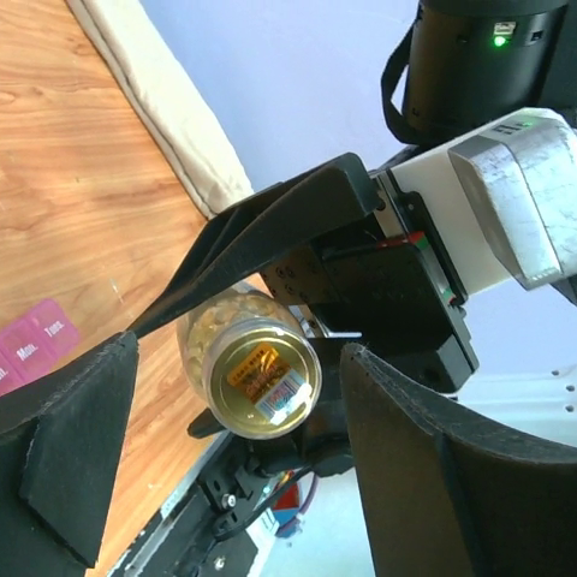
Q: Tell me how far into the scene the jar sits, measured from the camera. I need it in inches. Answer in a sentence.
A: Seen from the camera, the jar lies at a depth of 6.0 inches.
